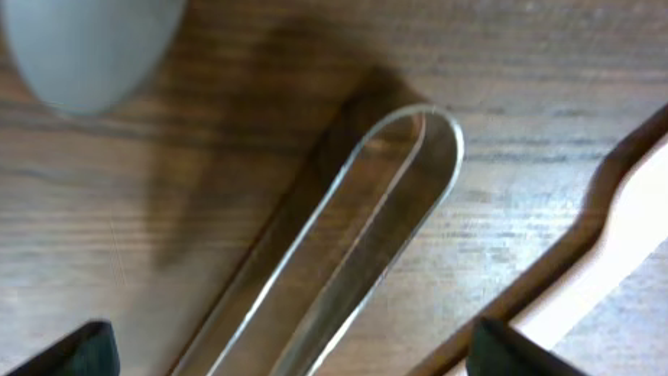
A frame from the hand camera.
> Range to the point at (589, 39) (centimetres)? Just the number.
10.3
> Please tell me the depth of the point at (464, 29) as seen from the camera. In centimetres, please. Just the number.
9.6
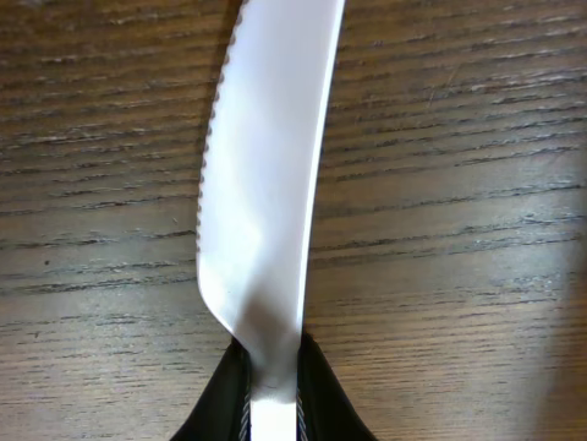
> Range to the point at (585, 278) (centimetres)? Just the number.
8.6
> Please tell me the depth of the point at (7, 246) as seen from the camera. In centimetres, please. Just the number.
8.0
